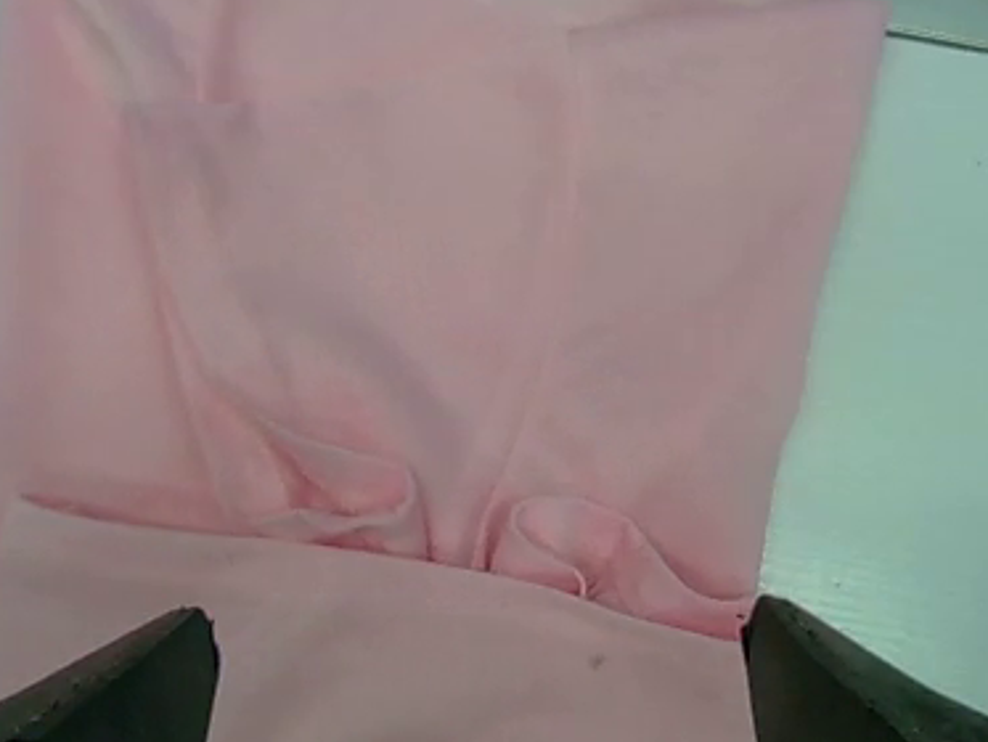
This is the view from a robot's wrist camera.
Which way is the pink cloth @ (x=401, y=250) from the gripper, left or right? Left
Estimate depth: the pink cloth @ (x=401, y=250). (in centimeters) 29.8 centimetres
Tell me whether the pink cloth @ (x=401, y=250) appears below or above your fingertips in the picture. Above
